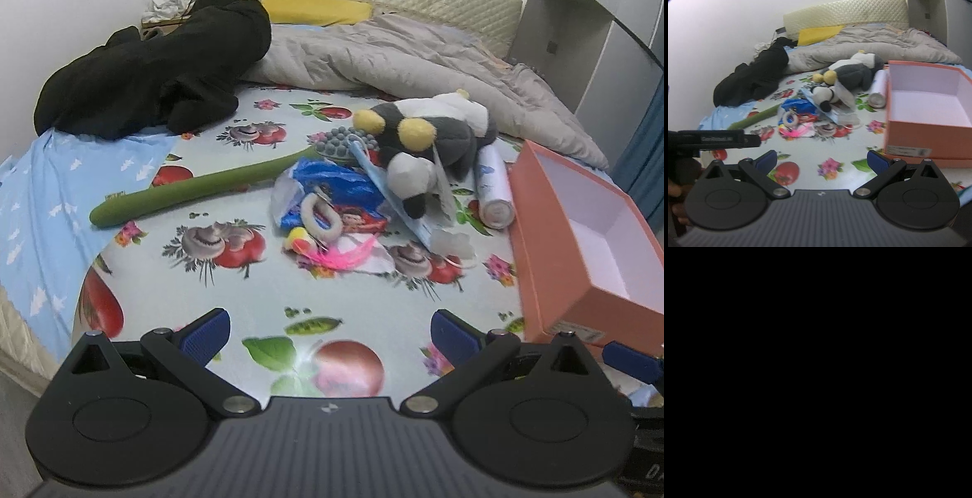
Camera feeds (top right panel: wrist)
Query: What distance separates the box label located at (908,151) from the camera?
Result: 22.9 centimeters.
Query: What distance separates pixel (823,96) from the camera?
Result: 41.1 centimeters.
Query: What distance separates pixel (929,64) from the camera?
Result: 37.0 centimeters.
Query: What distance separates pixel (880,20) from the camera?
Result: 147.6 centimeters.
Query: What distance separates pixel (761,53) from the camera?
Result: 71.6 centimeters.
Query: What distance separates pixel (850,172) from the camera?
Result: 28.5 centimeters.
